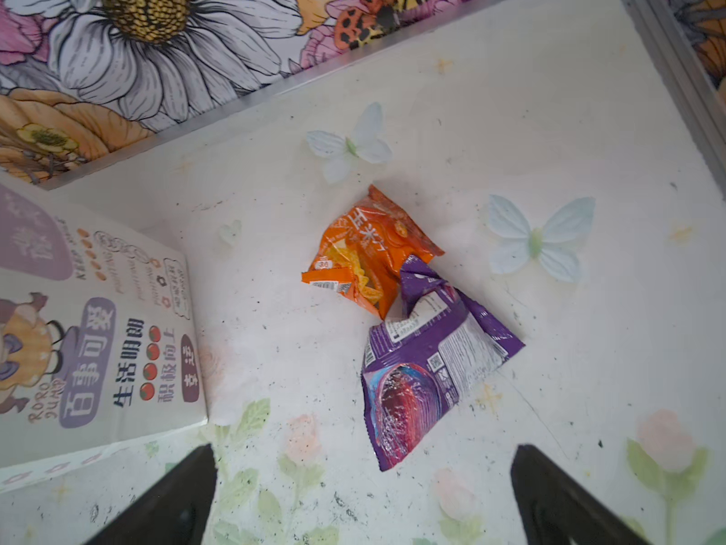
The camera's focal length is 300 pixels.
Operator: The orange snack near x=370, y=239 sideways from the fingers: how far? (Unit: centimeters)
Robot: right: 1cm
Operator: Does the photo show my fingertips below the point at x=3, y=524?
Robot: no
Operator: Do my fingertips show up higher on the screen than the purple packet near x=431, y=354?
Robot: no
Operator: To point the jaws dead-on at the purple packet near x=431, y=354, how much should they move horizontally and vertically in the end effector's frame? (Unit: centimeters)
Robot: right: 6cm and down: 7cm
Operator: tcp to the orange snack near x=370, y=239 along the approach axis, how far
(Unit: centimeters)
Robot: roughly 22cm
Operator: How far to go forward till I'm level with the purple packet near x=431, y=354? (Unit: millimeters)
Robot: roughly 141mm
